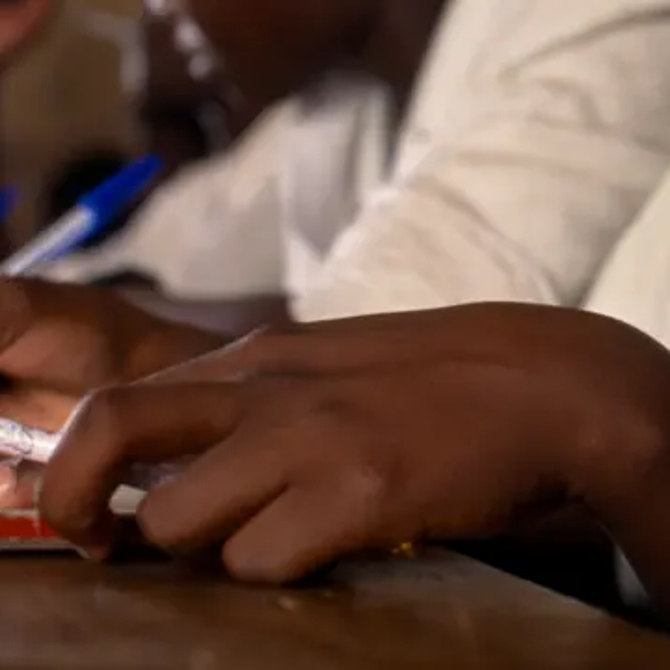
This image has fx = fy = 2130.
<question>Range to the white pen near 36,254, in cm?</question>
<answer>The white pen near 36,254 sits about 61.8 cm away.</answer>
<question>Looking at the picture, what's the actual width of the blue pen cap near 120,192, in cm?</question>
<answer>Around 1.0 cm across.</answer>
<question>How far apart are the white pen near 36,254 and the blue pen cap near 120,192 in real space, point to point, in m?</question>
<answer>About 0.047 m apart.</answer>
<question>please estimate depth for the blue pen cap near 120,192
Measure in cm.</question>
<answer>About 65.4 cm.</answer>
